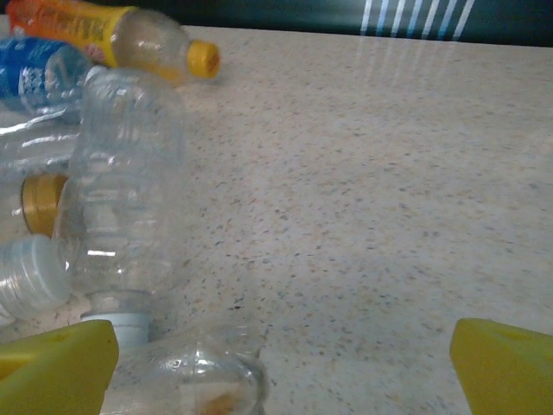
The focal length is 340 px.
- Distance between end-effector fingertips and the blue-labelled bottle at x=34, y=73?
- ~27.2 centimetres
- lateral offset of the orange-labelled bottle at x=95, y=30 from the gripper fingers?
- 16.1 centimetres left
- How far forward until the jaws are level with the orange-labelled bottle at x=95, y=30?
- ~26.1 centimetres
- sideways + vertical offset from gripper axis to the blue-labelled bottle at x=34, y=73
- 18.1 centimetres left / 5.4 centimetres up
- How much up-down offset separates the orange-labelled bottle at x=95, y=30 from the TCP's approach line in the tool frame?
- 8.4 centimetres up
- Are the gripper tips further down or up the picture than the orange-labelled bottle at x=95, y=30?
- down
